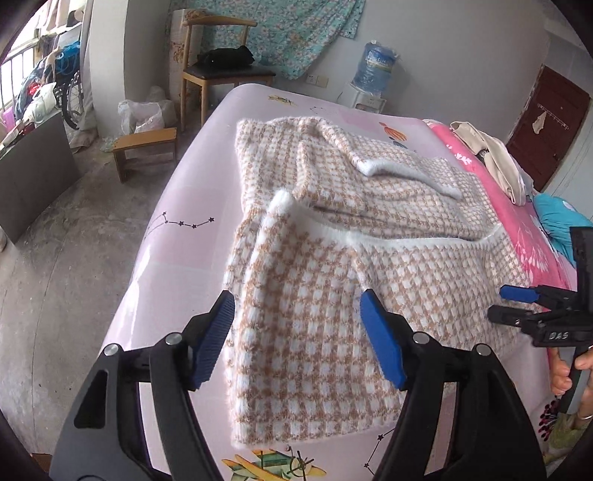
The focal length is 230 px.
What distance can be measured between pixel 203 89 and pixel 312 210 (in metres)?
0.940

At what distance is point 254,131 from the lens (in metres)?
0.274

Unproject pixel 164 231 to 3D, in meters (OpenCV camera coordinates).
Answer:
(-0.121, -0.008, 0.187)

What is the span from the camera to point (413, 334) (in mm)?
75

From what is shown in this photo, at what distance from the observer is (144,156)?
0.834m

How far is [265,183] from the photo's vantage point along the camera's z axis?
0.722 feet

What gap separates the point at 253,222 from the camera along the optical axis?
0.181 meters

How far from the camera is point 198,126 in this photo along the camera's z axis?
1.185 metres

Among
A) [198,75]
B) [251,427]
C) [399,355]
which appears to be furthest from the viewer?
[198,75]

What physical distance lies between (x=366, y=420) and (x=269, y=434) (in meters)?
0.064

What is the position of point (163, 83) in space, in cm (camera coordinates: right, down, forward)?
(-91.0, -106.0, 109.8)

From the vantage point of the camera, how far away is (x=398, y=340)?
0.241 ft

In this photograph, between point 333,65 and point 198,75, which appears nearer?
point 198,75

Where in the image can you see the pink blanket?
(522, 223)

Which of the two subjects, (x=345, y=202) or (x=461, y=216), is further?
(x=461, y=216)

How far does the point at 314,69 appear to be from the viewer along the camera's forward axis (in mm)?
1364

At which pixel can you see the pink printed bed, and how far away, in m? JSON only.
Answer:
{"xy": [176, 238], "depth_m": 0.185}

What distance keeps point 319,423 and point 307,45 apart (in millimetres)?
1832

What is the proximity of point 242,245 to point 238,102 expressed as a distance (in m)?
0.370
